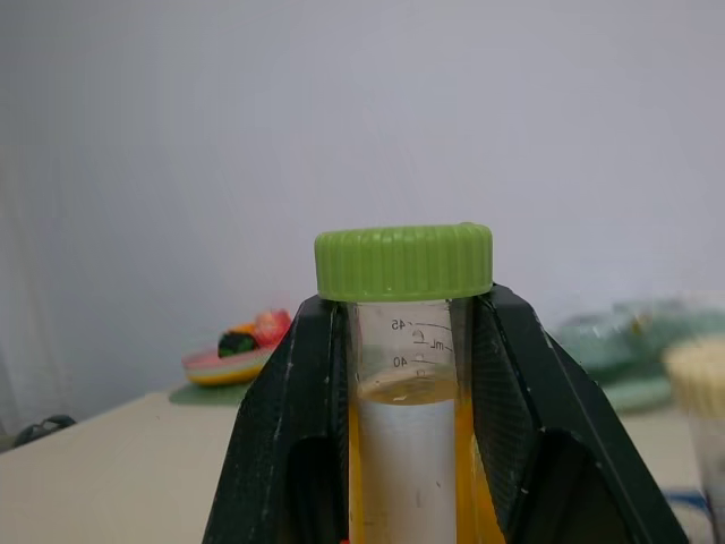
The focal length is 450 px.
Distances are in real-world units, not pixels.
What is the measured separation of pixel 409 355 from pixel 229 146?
30.26 inches

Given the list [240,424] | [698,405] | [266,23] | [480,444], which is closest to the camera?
[240,424]

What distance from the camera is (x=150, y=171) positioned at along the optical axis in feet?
2.84

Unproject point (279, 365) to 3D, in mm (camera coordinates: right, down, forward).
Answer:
(-12, 14, 68)

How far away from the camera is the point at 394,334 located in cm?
7.8

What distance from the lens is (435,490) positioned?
3.33 inches

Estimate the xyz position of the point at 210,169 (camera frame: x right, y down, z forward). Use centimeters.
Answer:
(-26.5, -18.3, 79.6)

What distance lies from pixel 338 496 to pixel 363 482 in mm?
25

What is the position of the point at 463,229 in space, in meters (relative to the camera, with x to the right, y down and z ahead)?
(0.017, -0.007, 0.074)

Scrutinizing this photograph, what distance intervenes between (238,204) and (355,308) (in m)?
0.74

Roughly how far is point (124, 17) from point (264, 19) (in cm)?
31.7

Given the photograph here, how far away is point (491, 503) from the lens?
8.0cm

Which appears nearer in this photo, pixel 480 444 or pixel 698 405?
pixel 480 444

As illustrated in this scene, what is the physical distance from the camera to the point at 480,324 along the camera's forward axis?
7.8 centimetres

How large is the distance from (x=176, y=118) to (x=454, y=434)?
0.87 m

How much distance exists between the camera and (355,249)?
0.248 ft

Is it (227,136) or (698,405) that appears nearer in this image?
(698,405)

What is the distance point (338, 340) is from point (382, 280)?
0.01m

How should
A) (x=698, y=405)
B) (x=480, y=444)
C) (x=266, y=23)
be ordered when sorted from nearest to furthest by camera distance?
(x=480, y=444) → (x=698, y=405) → (x=266, y=23)

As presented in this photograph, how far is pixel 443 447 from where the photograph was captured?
0.278ft

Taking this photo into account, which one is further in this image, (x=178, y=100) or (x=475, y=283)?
(x=178, y=100)

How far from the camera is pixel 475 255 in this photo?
0.07 m

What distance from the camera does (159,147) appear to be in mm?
845
